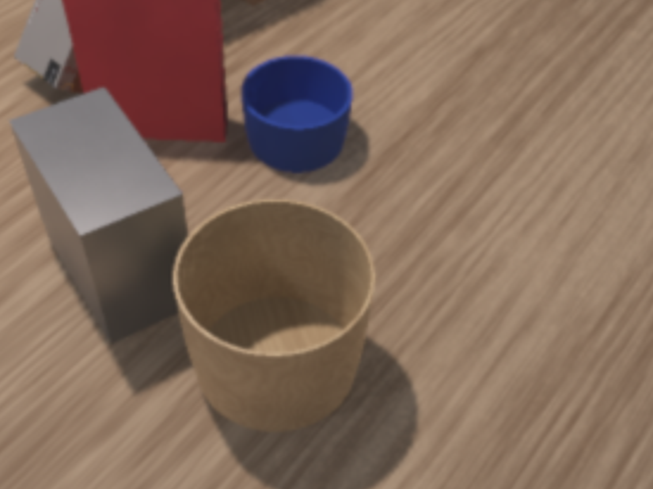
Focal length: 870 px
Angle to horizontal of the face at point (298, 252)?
Approx. 87°.
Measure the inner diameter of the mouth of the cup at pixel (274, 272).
Approx. 8.3 cm.
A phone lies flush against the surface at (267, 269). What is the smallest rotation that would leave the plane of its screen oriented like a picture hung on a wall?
Approx. 4°.
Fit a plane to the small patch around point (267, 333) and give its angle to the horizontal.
Approx. 0°.
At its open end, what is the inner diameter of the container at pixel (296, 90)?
Approx. 5.9 cm.
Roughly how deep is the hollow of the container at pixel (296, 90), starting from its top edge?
Approx. 2.9 cm.
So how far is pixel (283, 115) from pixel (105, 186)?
Approx. 17.2 cm.
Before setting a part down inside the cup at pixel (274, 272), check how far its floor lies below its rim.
Approx. 6.8 cm.
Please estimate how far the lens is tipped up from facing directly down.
Approx. 41°.
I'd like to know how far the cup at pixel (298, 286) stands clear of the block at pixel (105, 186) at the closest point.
Approx. 1.1 cm.
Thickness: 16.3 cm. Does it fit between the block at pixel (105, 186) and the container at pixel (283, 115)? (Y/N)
N.
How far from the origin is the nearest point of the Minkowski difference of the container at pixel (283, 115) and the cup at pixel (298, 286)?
Approx. 8.6 cm.
